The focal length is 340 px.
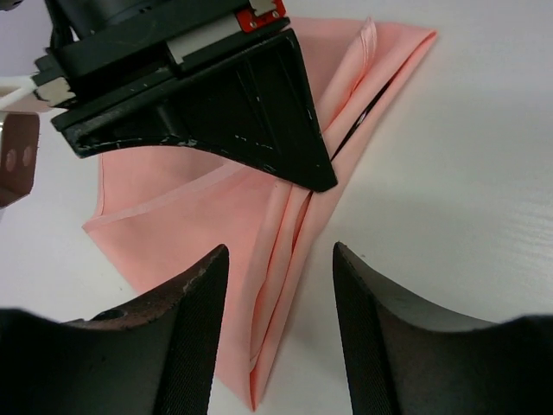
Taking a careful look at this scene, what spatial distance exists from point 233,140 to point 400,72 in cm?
10.0

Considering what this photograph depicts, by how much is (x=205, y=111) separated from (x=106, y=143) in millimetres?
41

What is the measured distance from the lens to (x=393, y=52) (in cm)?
18.2

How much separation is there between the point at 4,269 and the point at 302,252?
46.9cm

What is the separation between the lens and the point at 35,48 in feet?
1.605

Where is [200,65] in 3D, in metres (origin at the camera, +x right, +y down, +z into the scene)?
(-0.031, -0.055, 0.129)

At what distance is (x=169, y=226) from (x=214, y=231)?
52 mm

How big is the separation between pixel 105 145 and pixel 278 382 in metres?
0.150

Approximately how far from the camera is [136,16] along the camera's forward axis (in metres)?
0.115

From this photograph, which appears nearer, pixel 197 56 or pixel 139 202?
pixel 197 56

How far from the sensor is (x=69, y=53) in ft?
0.367

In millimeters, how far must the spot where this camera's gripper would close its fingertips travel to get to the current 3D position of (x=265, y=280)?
54

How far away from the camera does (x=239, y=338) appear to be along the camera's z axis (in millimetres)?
203

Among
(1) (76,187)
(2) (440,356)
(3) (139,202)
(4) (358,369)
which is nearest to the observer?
(2) (440,356)

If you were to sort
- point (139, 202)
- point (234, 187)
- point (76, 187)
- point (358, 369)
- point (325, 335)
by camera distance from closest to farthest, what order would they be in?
point (358, 369)
point (325, 335)
point (234, 187)
point (139, 202)
point (76, 187)

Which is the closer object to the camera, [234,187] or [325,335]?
[325,335]

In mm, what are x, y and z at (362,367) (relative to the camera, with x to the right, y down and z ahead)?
(23, 46, 97)

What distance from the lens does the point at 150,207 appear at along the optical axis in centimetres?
29.3

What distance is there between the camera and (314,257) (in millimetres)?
193

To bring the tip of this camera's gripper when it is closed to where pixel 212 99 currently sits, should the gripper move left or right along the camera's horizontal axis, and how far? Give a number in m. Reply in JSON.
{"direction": "left", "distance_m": 0.027}

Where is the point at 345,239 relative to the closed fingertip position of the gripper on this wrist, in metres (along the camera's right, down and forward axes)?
(0.036, -0.002, 0.036)

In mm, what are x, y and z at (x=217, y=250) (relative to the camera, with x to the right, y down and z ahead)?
(-27, 17, 141)

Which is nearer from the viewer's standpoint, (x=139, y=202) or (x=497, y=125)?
(x=497, y=125)

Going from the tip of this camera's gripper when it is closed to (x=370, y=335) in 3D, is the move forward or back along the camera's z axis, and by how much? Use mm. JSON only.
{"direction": "back", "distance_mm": 60}

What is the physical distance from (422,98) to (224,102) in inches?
4.13

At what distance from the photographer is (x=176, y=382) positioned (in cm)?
7.8

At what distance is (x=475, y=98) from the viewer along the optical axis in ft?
0.532
